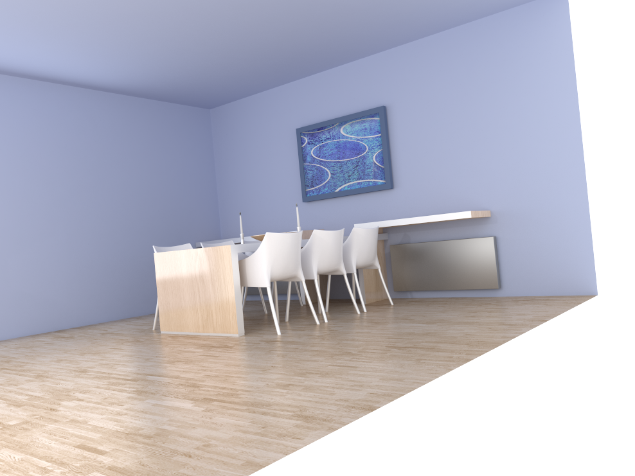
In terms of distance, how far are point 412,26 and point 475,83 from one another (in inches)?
32.7

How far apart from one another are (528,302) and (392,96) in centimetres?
264

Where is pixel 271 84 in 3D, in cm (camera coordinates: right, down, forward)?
(-57, -191, 706)

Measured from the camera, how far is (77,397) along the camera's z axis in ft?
9.34

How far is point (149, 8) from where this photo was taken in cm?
462

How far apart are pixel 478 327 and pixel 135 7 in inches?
143

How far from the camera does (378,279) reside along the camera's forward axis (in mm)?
6164

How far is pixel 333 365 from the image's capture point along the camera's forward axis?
3.08m

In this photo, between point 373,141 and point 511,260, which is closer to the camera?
point 511,260

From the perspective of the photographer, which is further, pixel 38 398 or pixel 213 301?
pixel 213 301

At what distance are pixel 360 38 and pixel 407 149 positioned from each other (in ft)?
4.06

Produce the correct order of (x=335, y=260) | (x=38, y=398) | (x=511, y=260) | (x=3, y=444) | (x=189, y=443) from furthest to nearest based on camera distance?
(x=511, y=260), (x=335, y=260), (x=38, y=398), (x=3, y=444), (x=189, y=443)

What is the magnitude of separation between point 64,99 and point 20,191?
1.18 meters

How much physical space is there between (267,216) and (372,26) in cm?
286

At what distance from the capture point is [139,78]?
6342 millimetres

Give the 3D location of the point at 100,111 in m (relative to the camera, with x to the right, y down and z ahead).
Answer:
(-2.54, -1.48, 6.66)

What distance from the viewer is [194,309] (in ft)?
15.6

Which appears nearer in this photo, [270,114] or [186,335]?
[186,335]

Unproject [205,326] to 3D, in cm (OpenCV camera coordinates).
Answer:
(-92, 72, 468)

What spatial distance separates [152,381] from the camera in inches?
121

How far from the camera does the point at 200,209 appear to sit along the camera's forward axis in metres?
7.72

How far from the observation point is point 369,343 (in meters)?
3.62

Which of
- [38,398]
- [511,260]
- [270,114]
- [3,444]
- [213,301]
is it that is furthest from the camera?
[270,114]
